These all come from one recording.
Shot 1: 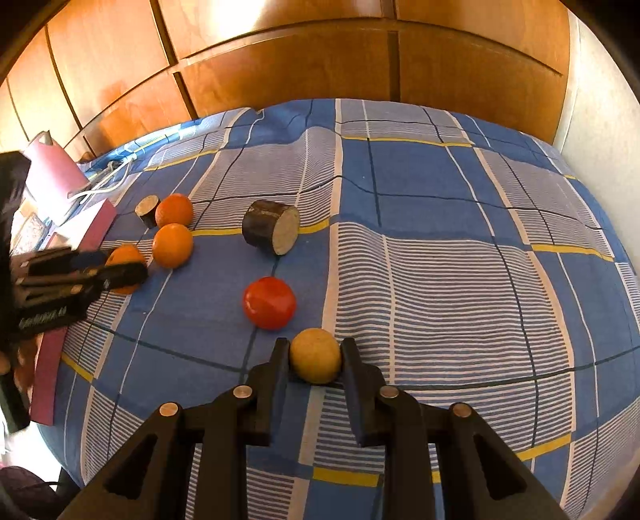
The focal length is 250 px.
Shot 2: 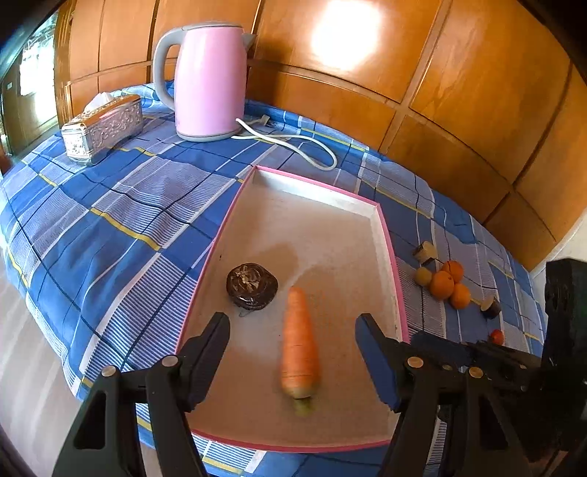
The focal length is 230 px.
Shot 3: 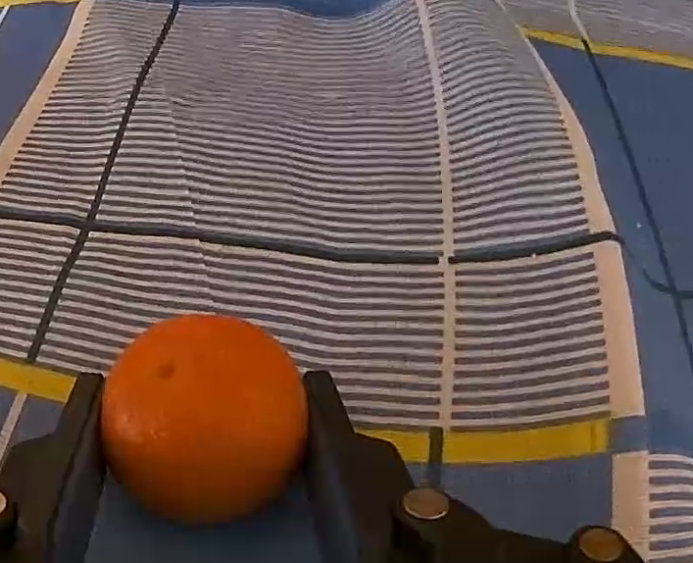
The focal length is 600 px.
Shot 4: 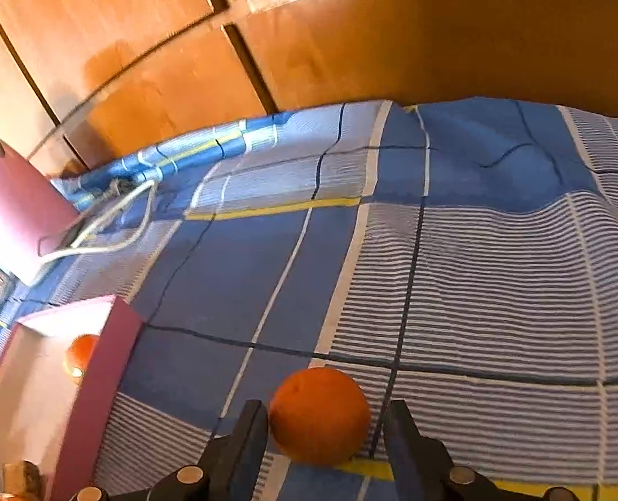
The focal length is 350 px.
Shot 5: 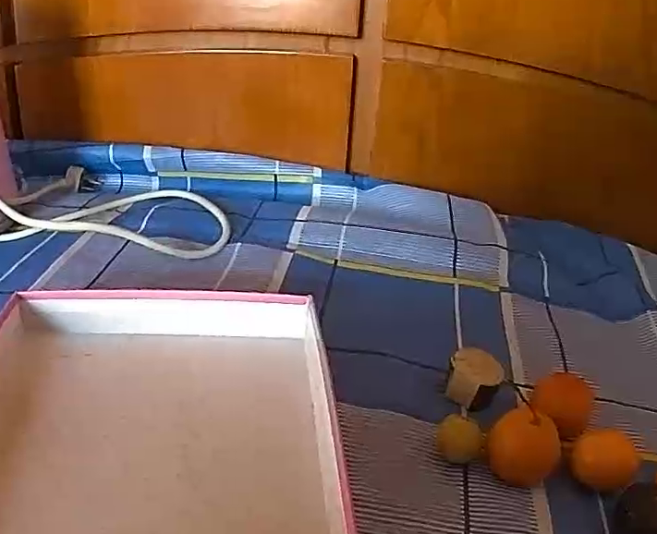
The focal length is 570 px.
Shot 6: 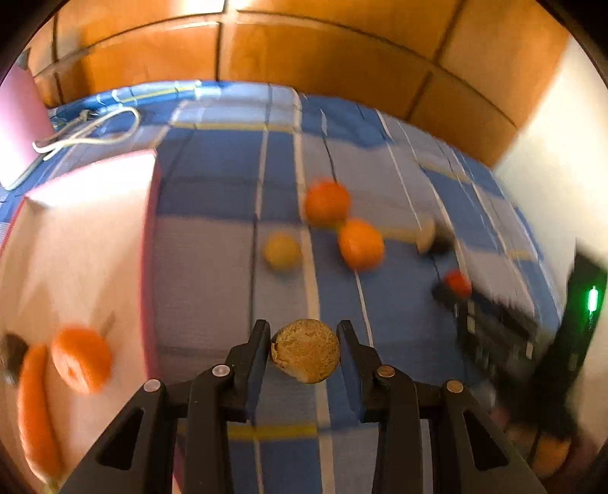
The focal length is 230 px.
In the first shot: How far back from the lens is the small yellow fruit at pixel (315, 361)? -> Estimated at 10.7 cm.
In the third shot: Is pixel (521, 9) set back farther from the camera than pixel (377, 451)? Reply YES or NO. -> YES
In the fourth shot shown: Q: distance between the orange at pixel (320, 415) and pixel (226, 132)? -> Looks like 36.7 cm.
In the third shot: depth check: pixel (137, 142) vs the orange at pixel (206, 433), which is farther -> Pixel (137, 142) is further away.
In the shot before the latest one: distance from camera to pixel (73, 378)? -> 29.5 cm or so.
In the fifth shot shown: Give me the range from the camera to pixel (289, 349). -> I'd say 33.5 cm.
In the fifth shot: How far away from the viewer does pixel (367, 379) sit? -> Depth: 33.2 cm.
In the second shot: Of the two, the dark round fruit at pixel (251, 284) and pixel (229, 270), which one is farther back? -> Pixel (229, 270), I'd say.
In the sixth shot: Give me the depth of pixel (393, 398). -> Estimated at 6.2 cm.
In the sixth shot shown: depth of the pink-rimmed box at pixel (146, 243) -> About 12.7 cm from the camera.
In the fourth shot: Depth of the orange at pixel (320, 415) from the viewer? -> 10.9 cm from the camera.
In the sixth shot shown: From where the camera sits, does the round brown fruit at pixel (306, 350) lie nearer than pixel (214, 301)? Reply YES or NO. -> YES
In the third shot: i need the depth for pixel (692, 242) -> 16.1 cm, roughly.
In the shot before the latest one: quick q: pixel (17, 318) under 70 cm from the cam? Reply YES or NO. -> YES
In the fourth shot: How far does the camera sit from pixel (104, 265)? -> Maybe 31.7 cm.
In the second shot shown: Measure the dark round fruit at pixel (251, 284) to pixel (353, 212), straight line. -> 20.3 cm or so.
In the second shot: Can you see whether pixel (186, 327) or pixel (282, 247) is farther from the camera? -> Pixel (282, 247) is further.
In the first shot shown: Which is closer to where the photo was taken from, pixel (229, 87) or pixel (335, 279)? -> Pixel (335, 279) is nearer.
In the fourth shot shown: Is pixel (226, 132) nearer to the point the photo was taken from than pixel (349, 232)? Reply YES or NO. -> NO
